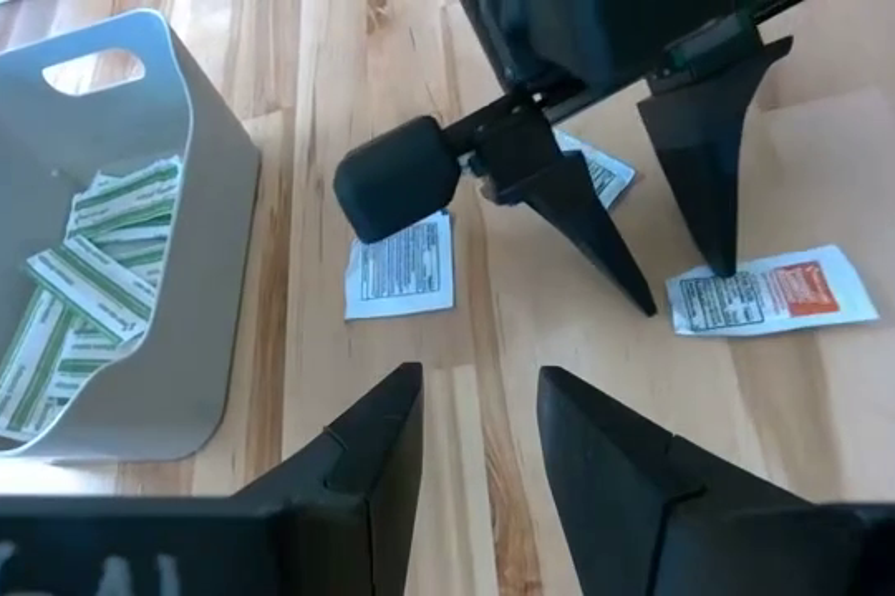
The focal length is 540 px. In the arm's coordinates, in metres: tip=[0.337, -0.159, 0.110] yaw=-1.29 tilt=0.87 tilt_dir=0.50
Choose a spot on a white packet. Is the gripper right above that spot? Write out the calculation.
White packet: pixel (794, 290)
Where the gripper would land: (537, 481)
Error right in the image ~ 0.100 m
Error up in the image ~ 0.062 m
Image right, in the arm's axes = (cos(yaw), sin(yaw)) = (cos(-1.29), sin(-1.29)) = (0.277, -0.961)
Image up, in the arm's axes = (-sin(yaw), cos(yaw)) = (0.961, 0.277)
Move = error right * image right + error up * image up = 0.100 * (0.277, -0.961) + 0.062 * (0.961, 0.277) = (0.087, -0.079) m
Target = tip + move = (0.337, -0.159) + (0.087, -0.079) = (0.424, -0.238) m
Length of the move = sqrt(0.087**2 + (-0.079)**2) = 0.118 m
Lined up (within 0.02 m)? 0.118 >= 0.02, so no
